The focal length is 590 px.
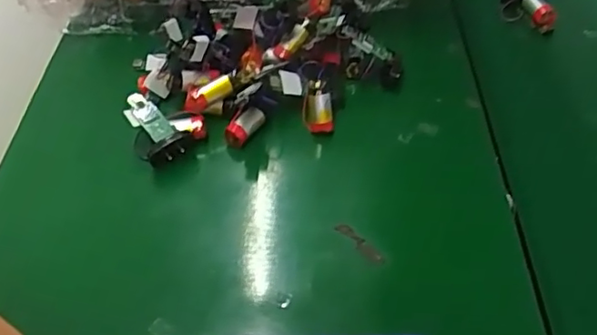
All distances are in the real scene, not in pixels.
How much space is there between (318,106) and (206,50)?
91mm

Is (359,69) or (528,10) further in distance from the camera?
(528,10)

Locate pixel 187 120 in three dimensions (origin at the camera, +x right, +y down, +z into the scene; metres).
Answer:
(-0.078, -0.033, 0.409)

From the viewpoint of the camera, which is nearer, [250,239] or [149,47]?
[250,239]

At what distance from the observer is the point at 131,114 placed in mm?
396

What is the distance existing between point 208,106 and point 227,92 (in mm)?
17

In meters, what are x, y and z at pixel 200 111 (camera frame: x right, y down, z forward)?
(-0.069, -0.040, 0.416)

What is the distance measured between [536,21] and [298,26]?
0.663 ft

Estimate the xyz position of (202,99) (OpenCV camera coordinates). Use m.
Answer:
(-0.067, -0.047, 0.408)

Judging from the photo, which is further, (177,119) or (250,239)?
(177,119)

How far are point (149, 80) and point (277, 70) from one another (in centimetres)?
9.4

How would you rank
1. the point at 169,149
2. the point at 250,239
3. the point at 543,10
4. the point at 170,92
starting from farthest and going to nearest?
1. the point at 543,10
2. the point at 170,92
3. the point at 169,149
4. the point at 250,239

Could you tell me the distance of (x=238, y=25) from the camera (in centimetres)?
44.2

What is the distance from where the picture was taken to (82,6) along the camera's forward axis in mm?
509

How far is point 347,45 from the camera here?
1.470 feet

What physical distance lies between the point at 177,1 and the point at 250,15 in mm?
87

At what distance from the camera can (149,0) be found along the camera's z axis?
48.1 centimetres

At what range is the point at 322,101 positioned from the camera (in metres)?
0.401

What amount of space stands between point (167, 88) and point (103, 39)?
0.421ft

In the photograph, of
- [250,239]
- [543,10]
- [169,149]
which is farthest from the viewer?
[543,10]

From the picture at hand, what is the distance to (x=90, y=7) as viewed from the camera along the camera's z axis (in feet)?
1.706

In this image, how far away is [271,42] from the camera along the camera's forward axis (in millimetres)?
447

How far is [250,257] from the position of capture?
349 millimetres
